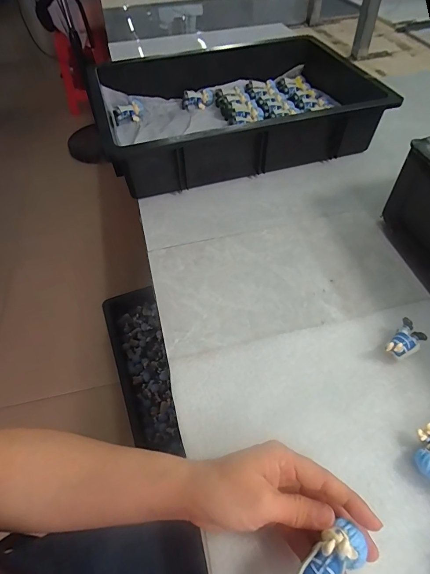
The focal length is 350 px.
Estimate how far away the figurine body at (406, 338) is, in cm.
34.9
